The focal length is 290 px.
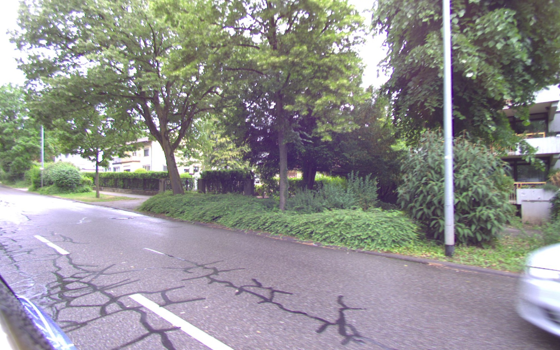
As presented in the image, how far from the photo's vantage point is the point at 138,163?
51439 mm

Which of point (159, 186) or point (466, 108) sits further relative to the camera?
point (159, 186)

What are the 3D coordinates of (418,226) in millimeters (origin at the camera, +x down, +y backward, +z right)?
(1193, -6998, 3284)

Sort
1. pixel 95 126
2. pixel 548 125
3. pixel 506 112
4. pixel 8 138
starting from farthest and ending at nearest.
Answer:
pixel 8 138
pixel 548 125
pixel 95 126
pixel 506 112

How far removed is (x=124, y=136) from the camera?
18.7 metres

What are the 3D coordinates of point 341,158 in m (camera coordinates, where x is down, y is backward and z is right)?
(-0.72, -12.84, 2.66)

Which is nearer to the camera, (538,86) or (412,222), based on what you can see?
(412,222)

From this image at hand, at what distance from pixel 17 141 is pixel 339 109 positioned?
4491 cm

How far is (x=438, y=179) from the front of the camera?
7.01 meters

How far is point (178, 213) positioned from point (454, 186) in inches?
382

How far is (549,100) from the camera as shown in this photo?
16299mm

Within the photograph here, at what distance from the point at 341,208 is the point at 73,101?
42.4ft

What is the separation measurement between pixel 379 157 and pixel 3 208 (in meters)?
18.6

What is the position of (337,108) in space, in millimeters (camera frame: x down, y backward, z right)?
(-1682, -7619, 1483)

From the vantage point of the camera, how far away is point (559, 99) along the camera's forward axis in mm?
15942

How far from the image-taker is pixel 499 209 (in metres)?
6.45

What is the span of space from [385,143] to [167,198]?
33.6ft

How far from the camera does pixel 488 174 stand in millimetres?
6569

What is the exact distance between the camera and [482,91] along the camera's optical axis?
27.1 ft

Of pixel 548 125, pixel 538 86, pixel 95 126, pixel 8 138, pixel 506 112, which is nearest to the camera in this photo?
pixel 538 86

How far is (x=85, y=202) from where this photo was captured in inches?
755

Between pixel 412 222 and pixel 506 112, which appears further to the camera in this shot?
pixel 506 112

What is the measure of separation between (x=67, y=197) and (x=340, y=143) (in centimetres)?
2160
